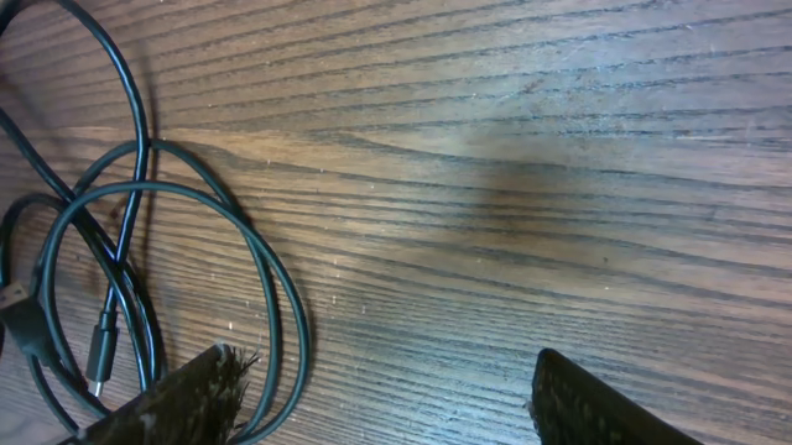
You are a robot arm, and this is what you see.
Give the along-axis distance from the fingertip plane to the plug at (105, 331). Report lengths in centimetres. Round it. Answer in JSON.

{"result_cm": 8}

